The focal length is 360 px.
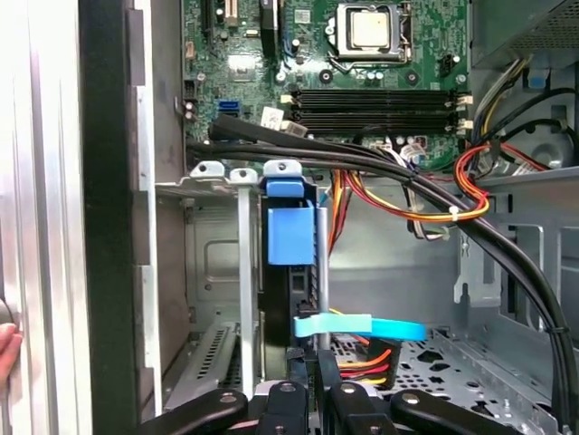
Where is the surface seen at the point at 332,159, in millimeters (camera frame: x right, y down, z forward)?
(28, -42, 239)

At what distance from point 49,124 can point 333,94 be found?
249mm

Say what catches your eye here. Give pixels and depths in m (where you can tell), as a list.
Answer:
- blue data cable [361,327]
- disk [282,300]: 0.170 m

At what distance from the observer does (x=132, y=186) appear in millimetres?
147

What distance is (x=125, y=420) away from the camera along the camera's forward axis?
0.482 ft

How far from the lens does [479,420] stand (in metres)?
0.094

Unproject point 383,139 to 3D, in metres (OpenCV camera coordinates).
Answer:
(0.078, -0.069, 0.299)

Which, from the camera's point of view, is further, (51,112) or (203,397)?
(51,112)

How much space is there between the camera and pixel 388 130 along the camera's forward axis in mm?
299

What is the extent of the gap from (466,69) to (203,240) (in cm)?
27.7

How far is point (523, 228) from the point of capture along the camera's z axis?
0.297 m

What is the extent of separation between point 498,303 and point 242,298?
0.696 ft

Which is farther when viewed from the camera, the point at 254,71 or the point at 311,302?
the point at 254,71

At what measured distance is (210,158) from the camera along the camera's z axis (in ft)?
0.852

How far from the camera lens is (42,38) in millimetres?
308

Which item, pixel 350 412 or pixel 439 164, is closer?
pixel 350 412

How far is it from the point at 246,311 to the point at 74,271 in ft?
0.740

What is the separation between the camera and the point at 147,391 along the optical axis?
0.503ft
